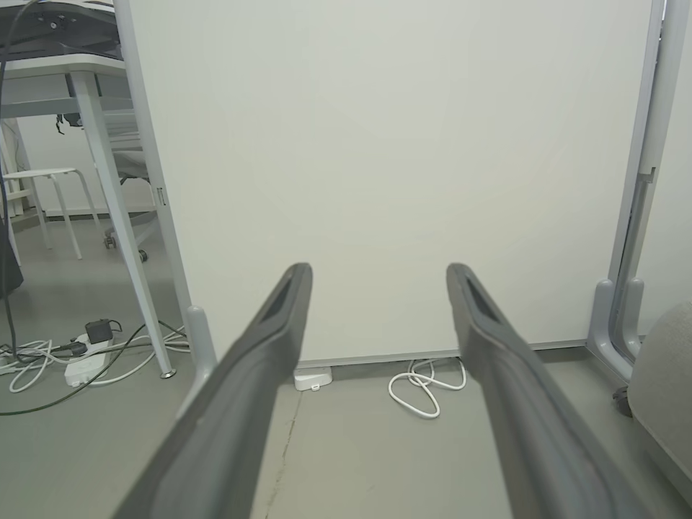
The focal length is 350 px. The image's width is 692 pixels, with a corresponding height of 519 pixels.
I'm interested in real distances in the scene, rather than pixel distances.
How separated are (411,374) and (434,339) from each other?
4.47 inches

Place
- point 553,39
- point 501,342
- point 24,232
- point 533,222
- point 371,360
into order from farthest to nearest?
point 24,232, point 371,360, point 533,222, point 553,39, point 501,342

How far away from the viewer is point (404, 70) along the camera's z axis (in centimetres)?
63.0

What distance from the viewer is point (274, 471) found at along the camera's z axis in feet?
2.244

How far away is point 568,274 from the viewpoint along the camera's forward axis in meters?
0.759

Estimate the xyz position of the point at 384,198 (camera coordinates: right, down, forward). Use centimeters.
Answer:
(8.1, -12.5, 71.9)

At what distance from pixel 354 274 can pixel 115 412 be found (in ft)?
2.133

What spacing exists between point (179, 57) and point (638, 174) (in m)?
0.943

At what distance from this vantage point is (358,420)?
77.7 centimetres

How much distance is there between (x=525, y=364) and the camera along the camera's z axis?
0.216 ft

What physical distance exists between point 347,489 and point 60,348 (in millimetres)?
949

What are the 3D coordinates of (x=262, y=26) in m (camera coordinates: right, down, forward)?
(-0.145, -0.410, 0.621)

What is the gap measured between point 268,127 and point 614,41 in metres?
0.678

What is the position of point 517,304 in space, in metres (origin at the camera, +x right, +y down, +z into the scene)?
(0.405, 0.107, 0.793)

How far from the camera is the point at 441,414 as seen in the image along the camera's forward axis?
2.507 feet

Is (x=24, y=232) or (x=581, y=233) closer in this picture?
(x=581, y=233)

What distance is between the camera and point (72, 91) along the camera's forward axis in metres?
0.832

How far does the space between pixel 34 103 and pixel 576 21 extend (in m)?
1.193

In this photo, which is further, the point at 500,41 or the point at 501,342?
the point at 500,41

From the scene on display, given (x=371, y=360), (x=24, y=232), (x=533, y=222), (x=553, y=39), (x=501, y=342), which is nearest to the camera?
(x=501, y=342)

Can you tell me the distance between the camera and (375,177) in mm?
705

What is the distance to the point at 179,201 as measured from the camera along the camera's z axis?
74.5 cm

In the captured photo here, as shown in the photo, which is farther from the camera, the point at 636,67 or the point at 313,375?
the point at 313,375
